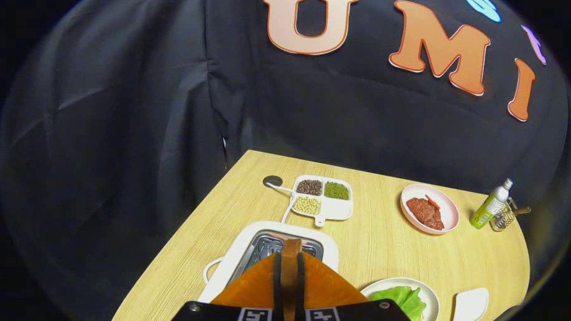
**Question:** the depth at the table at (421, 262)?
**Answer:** 0.321 meters

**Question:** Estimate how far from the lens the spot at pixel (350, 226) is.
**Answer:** 0.430 meters

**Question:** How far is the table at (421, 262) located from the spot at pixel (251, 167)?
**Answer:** 0.561 meters

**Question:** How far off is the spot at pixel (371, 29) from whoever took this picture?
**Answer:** 0.468 meters

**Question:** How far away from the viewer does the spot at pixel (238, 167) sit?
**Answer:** 0.627 meters

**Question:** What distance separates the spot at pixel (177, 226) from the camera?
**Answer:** 0.809 meters

